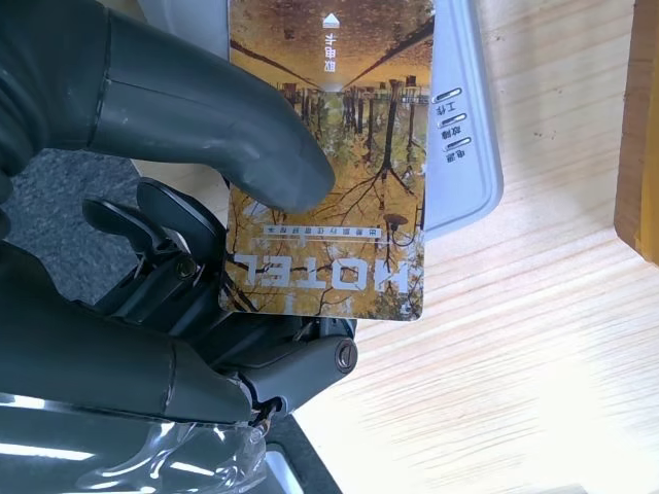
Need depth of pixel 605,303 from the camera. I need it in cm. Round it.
approximately 23 cm

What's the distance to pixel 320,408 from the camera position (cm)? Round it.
approximately 25 cm

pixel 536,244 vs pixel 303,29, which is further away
pixel 536,244

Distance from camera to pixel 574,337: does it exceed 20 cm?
yep

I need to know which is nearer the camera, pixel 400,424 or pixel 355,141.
pixel 355,141

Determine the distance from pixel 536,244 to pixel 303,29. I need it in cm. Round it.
approximately 15 cm

